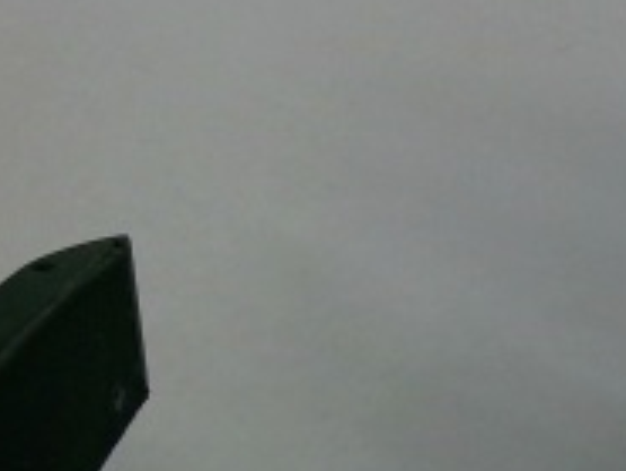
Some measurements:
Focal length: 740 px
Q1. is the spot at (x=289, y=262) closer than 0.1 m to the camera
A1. No

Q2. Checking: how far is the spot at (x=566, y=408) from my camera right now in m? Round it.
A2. 0.13

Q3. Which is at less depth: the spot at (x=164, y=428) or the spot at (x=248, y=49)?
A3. spot at (x=164, y=428)

